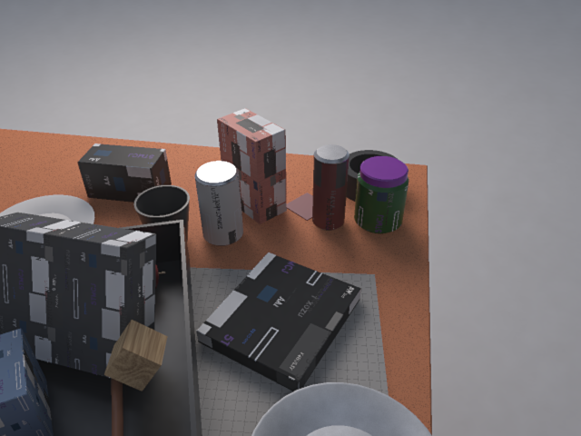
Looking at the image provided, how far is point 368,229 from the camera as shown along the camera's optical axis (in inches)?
33.02

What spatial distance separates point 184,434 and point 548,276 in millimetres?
1497

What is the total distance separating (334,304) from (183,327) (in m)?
0.202

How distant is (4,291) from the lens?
597 mm

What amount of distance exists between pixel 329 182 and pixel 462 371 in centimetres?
89.4

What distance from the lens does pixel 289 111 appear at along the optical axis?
2699 mm

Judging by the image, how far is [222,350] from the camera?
0.643 m

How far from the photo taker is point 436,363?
4.769 ft

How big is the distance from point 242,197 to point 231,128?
12.5 centimetres

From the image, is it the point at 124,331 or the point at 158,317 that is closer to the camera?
the point at 124,331

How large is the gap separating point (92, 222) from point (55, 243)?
0.294 metres

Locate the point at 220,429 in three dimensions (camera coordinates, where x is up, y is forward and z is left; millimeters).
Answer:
(-234, 571, 78)

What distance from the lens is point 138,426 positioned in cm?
56.9

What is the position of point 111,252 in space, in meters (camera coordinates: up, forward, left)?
(-0.037, 0.546, 0.193)

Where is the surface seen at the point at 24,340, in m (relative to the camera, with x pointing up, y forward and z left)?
(-0.134, 0.551, 0.292)

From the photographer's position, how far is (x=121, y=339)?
1.803 feet

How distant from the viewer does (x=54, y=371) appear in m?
0.625

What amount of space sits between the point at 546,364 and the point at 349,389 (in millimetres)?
1083

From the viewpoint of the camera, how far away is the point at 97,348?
0.577 meters
